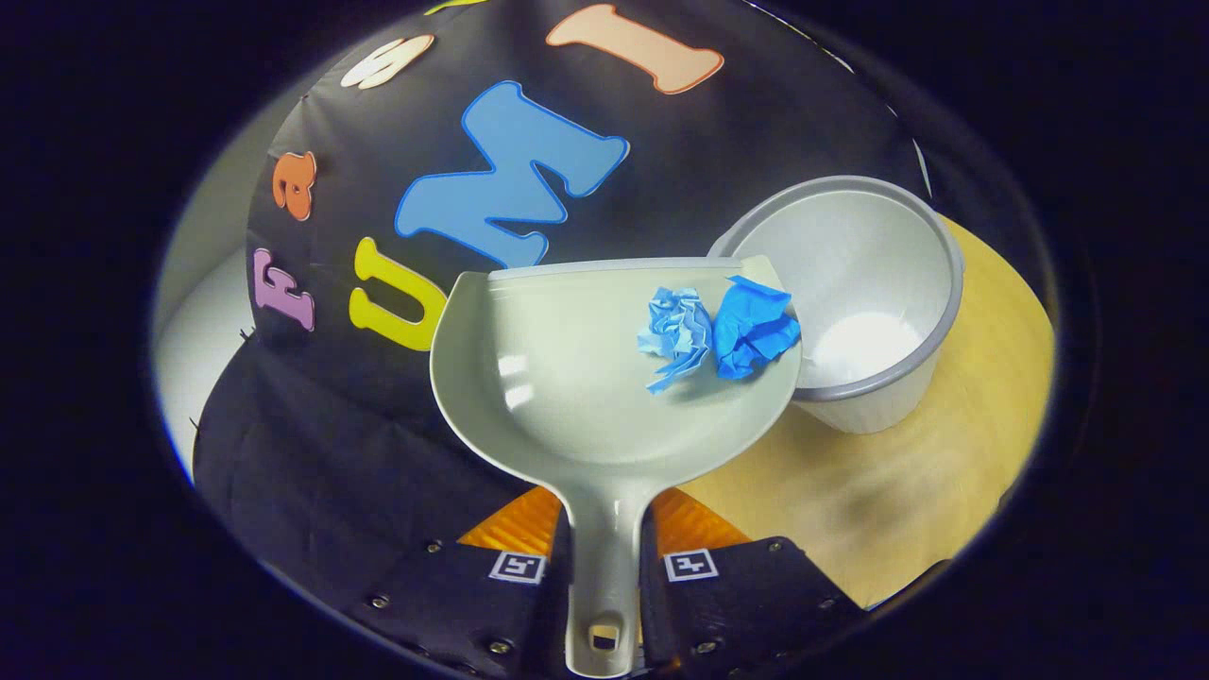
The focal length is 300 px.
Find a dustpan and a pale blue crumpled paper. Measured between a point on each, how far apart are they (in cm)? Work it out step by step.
Dustpan: at (586, 378), depth: about 16.5 cm
Pale blue crumpled paper: at (675, 331), depth: about 16.0 cm
Offset across the image: about 5.7 cm
Depth offset = 16.5 - 16.0 = 0.5 cm
Total distance = sqrt(offset across the image^2 + depth offset^2) = sqrt(5.7^2 + 0.5^2) = 5.7 cm
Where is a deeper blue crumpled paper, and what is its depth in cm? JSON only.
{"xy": [756, 326], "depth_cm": 13.9}
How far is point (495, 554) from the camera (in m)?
0.07
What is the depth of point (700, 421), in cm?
14.8
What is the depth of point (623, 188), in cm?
48.9
